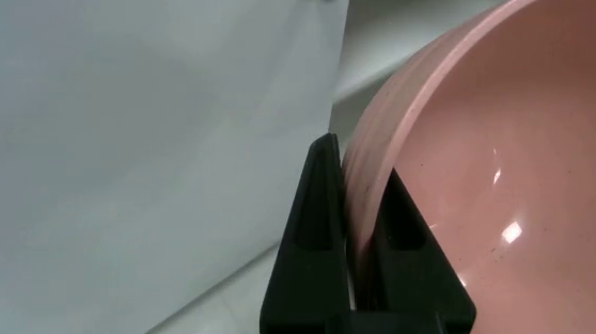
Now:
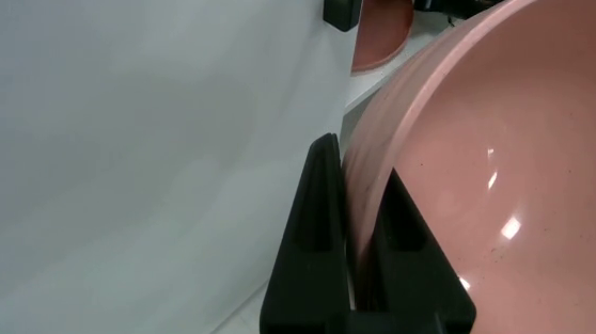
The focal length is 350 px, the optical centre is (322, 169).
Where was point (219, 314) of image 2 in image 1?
[191, 283]
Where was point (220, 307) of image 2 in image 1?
[192, 276]
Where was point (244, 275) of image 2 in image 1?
[218, 247]
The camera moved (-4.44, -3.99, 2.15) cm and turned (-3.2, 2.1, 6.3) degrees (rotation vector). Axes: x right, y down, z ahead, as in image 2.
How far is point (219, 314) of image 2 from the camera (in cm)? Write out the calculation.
Same point in image 1: (191, 283)
Lens distortion: small
Without the rotation = (191, 283) rotated by (3.2, -2.1, -6.3) degrees = (191, 277)
Disparity in y = 277 - 314 = -37 px
Pixels from centre = 277 - 169 = 108 px
Depth = (focal length * move down - pixels from centre * move ahead) / disparity = (350 * (-3.99) - 108 * 2.15) / (-37) = (-1396.5 - 232.2) / (-37) = -1628.7 / (-37) = 44.0 cm
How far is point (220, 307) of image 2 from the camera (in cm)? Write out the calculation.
Same point in image 1: (192, 276)
Lens distortion: small
Without the rotation = (192, 276) rotated by (3.2, -2.1, -6.3) degrees = (191, 270)
Disparity in y = 270 - 307 = -37 px
Pixels from centre = 270 - 169 = 101 px
Depth = (focal length * move down - pixels from centre * move ahead) / disparity = (350 * (-3.99) - 101 * 2.15) / (-37) = (-1396.5 - 217.15) / (-37) = -1613.65 / (-37) = 43.6 cm
